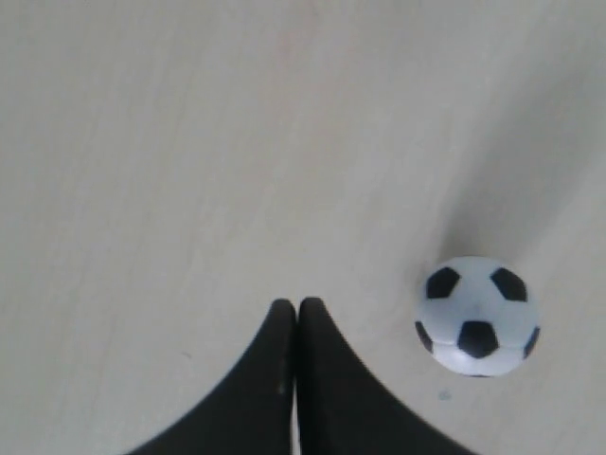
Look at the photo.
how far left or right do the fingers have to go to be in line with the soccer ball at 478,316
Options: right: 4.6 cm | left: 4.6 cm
right: 4.6 cm
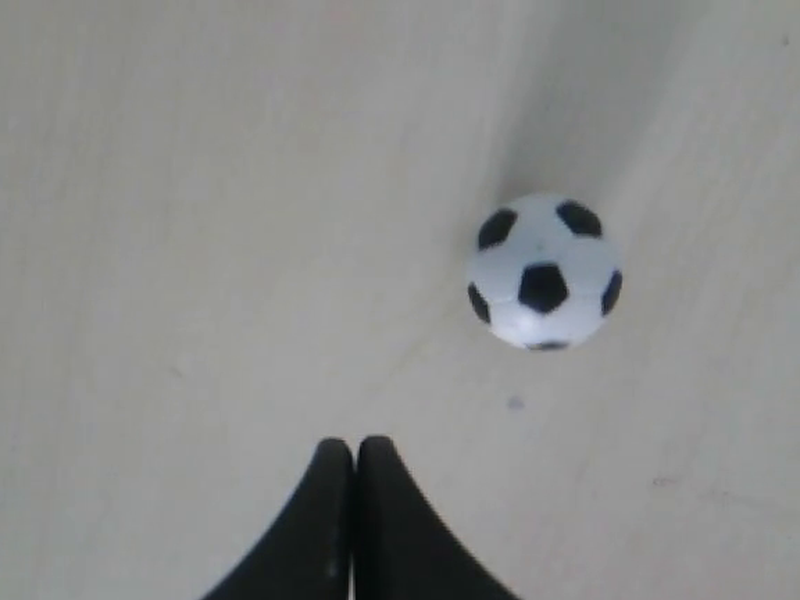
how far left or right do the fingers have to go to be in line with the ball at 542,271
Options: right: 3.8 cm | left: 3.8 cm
right: 3.8 cm
